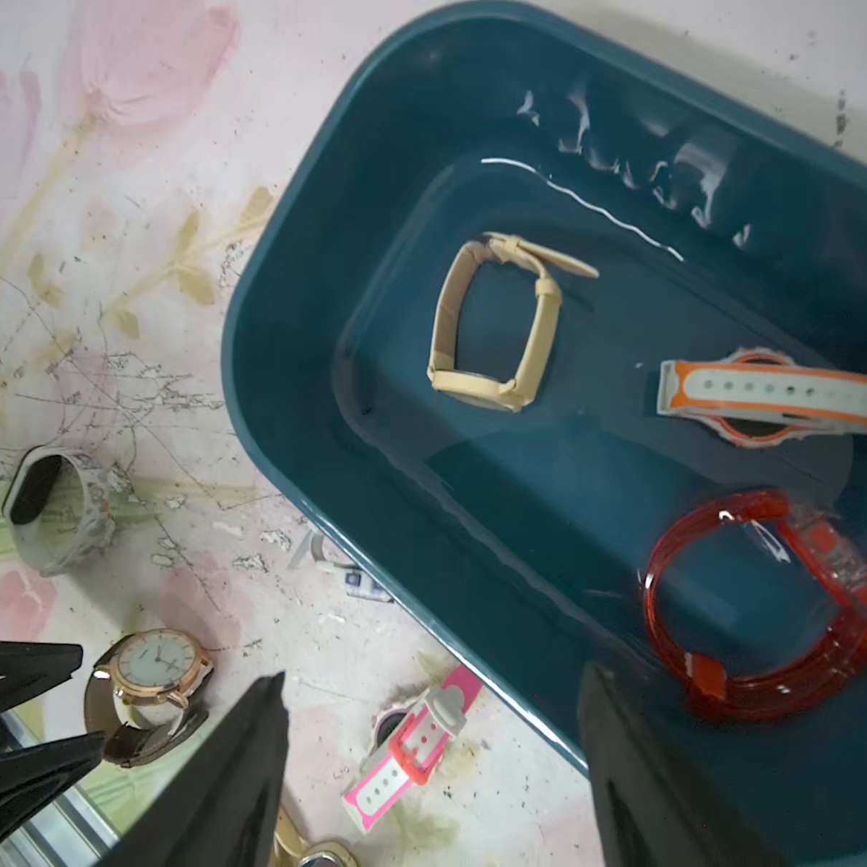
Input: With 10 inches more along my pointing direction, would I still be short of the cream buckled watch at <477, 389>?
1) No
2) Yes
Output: 1
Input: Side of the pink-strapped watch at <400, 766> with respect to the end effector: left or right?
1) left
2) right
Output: 1
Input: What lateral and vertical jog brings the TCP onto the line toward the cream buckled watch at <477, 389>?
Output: Right: 0.6 inches / up: 0.7 inches
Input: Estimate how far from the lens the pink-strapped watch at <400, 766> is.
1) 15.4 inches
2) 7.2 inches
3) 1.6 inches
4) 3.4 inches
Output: 2
